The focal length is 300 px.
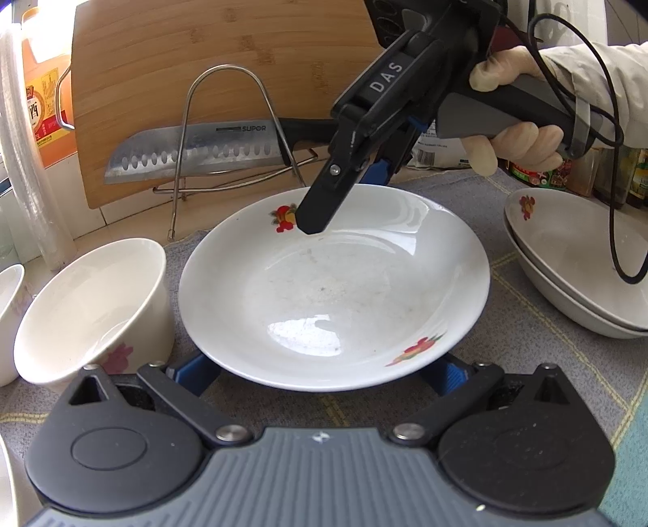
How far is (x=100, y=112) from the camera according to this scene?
0.665ft

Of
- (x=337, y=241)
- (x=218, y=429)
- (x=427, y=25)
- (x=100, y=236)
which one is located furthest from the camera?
(x=100, y=236)

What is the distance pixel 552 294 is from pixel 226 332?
193mm

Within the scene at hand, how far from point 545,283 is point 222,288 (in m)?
0.198

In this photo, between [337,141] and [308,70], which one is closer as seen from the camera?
[337,141]

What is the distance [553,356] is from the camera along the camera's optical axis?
13.8 cm

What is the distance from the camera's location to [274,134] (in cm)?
26.3

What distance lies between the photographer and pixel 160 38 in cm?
20.0

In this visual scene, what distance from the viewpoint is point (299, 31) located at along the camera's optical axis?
0.814ft

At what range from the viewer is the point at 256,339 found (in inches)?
5.96

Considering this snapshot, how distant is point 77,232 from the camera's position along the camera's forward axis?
303 mm

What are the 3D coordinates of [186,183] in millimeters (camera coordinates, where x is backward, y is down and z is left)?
(-302, -98, 150)

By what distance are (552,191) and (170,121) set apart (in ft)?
1.221

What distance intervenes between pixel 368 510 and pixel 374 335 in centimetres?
12.0

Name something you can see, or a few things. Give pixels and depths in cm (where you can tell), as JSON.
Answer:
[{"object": "wire rack", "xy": [181, 145]}, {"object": "wooden cutting board", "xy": [228, 57], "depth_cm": 23.4}, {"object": "white bowl", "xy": [93, 304], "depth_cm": 16.0}]

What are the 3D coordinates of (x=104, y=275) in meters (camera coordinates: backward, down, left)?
(-0.162, 0.003, 0.142)

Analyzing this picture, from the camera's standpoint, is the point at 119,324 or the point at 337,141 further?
the point at 119,324

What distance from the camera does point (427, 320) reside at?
155 millimetres
